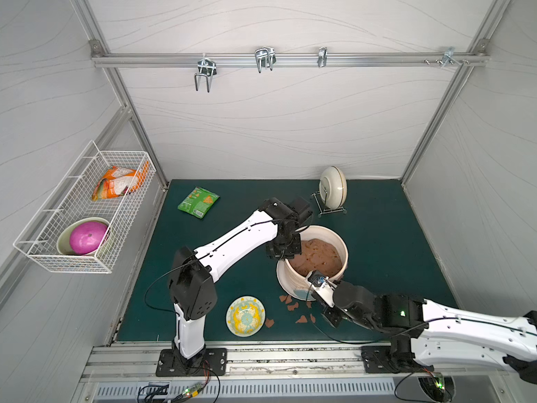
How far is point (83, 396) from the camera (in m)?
0.697
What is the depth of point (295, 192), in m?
1.164
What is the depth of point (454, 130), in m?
0.940
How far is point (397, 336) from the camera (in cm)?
49.5
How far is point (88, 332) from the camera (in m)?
0.755
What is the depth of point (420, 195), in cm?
119.3
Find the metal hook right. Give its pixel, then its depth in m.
(448, 55), 0.783 m
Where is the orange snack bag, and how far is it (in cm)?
(118, 182), 72.6 cm
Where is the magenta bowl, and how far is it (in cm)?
(86, 237), 57.9 cm
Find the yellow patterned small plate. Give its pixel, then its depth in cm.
(246, 314), 83.2 cm
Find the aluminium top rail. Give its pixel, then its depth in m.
(191, 61), 0.796 m
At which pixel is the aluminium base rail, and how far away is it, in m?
(104, 362), 0.762 m
